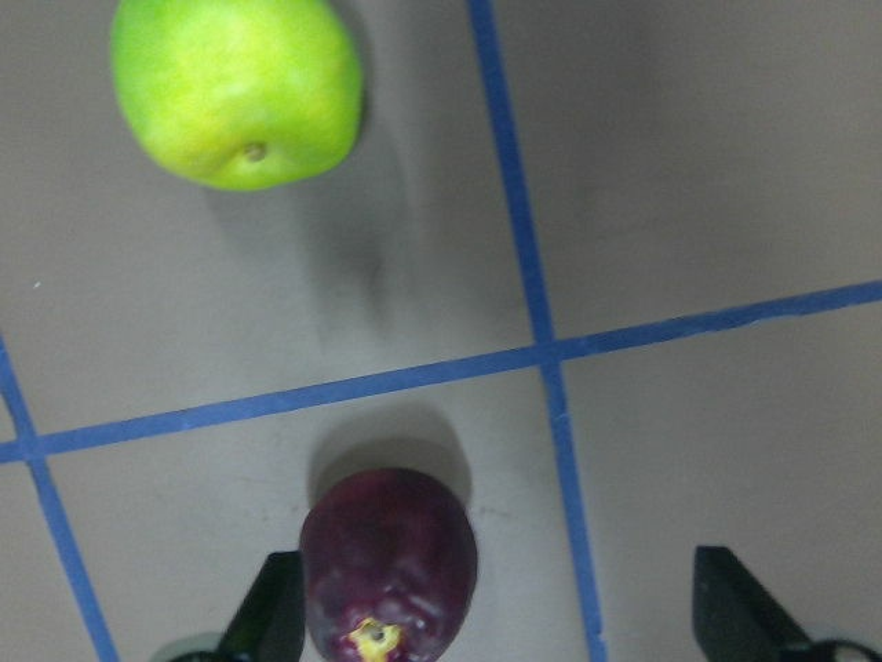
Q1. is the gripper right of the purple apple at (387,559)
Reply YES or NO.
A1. YES

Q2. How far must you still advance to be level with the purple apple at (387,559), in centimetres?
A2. Around 7.3 centimetres forward.

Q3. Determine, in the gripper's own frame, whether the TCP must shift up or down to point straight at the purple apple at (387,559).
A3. Move the gripper down.

